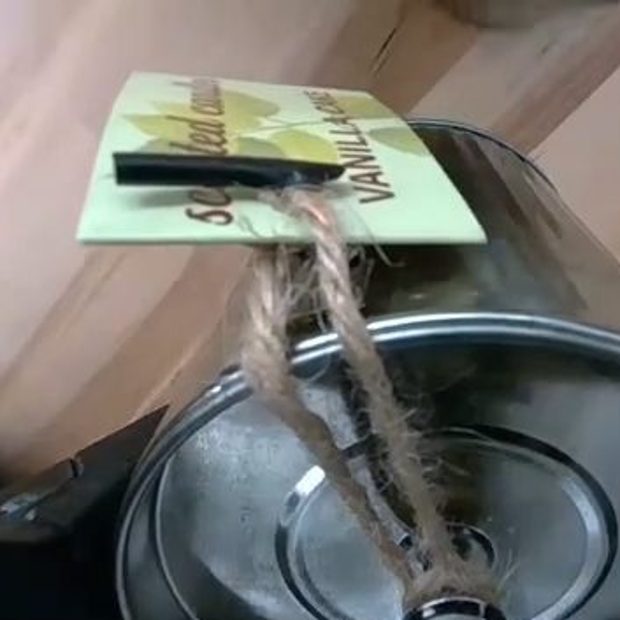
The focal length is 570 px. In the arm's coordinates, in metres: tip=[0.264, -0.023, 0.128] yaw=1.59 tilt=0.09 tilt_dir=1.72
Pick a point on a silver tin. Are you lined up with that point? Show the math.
Silver tin: pixel (508, 438)
Spot straight below the gripper: (422, 421)
Error right in the picture ≈ 0.006 m
Error up in the picture ≈ 0.015 m, ignoring height (the point only appears below the landing spot because of the viewpoint)
Picture right, in the arm's axes = (cos(yaw), sin(yaw)) = (cos(1.59), sin(1.59)) = (-0.019, 1.000)
Picture up, in the arm's axes = (-sin(yaw), cos(yaw)) = (-1.000, -0.019)
Move = error right × picture right + error up × picture up = 0.006 × (-0.019, 1.000) + 0.015 × (-1.000, -0.019) = (-0.015, 0.006) m
Goal = tip + move = (0.264, -0.023) + (-0.015, 0.006) = (0.249, -0.017) m
Length of the move = √((-0.015)² + 0.006²) = 0.016 m
Lined up (within 0.02 m)? 0.016 < 0.02, so yes
